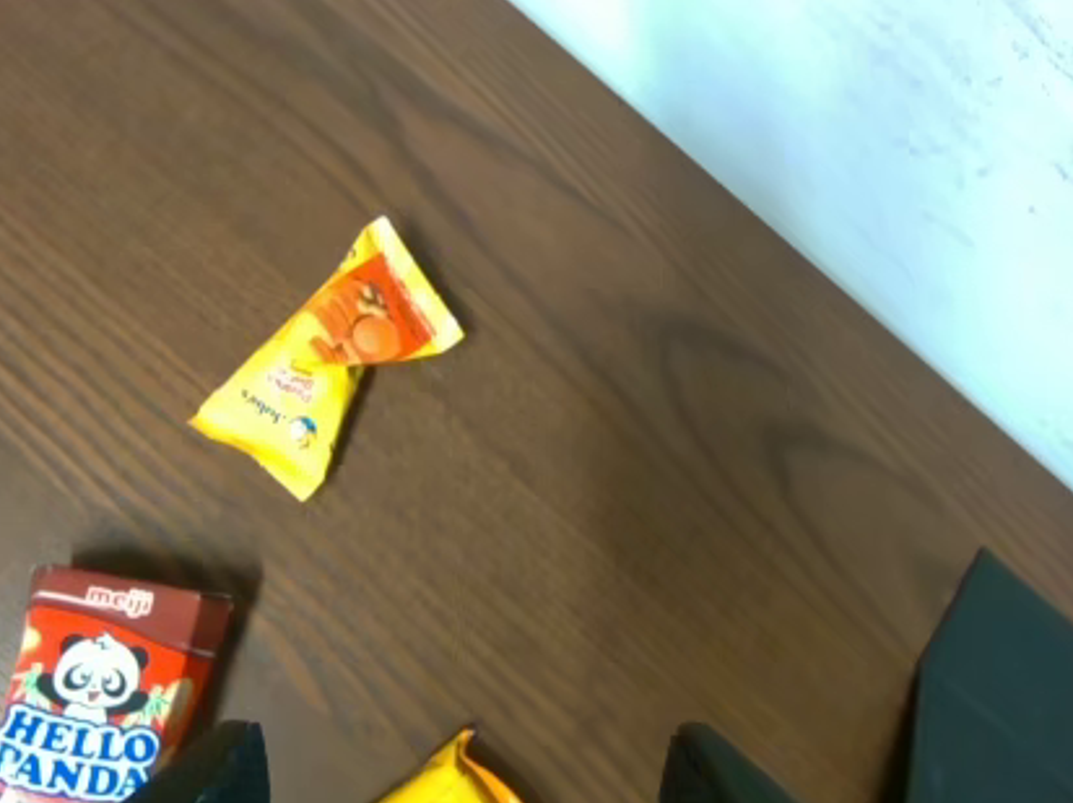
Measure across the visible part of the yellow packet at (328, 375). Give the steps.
Physical size: about 11.3 cm
Edges: (254, 456), (423, 273)
Size in the image = sqrt((423 - 254)^2 + (456 - 273)^2) = 249 px
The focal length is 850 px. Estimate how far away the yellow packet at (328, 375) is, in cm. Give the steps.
Depth = focal length * physical size / size in the image = 850 * 11.3 / 249 = 38.6 cm
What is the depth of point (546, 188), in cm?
44.9
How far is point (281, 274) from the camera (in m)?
0.408
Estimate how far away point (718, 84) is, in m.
0.436
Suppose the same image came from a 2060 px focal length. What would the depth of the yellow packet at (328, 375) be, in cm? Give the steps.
Depth = focal length * physical size / size in the image = 2060 * 11.3 / 249 = 93.5 cm
